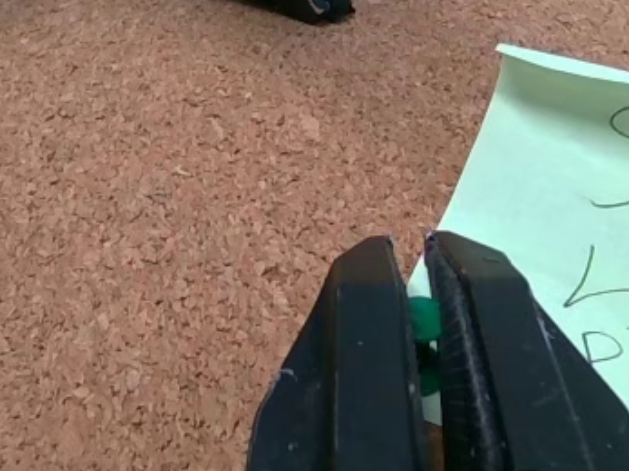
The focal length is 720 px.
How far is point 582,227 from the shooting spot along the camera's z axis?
11.6 cm

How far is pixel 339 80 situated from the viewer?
0.142 metres

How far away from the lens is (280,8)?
15.6 cm

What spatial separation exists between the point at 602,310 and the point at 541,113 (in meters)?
0.043

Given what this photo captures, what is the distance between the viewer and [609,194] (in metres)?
0.120

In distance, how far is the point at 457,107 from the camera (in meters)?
0.136

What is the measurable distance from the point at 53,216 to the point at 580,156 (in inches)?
3.64

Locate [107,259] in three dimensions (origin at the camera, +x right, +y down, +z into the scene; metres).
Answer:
(-0.032, 0.004, 0.114)

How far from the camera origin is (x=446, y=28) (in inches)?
6.05

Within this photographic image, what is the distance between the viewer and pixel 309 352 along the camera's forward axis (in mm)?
78

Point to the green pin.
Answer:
(425,341)

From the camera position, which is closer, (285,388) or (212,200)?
(285,388)

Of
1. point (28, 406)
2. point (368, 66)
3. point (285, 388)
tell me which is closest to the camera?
point (285, 388)

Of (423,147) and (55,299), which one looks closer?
(55,299)

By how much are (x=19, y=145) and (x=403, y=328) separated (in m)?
0.089

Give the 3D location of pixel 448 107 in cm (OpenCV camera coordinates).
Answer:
(2.6, -2.5, 13.6)

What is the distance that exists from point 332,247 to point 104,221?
3.8 centimetres

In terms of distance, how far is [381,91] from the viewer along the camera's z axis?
0.459 ft
